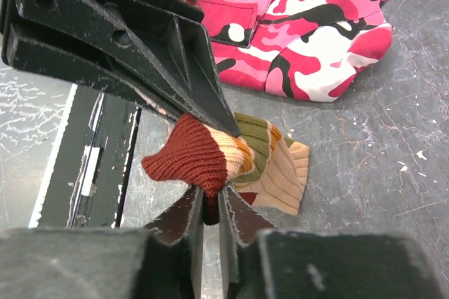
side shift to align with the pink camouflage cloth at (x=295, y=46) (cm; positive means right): +10.5
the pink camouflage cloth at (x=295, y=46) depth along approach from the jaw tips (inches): 9.3
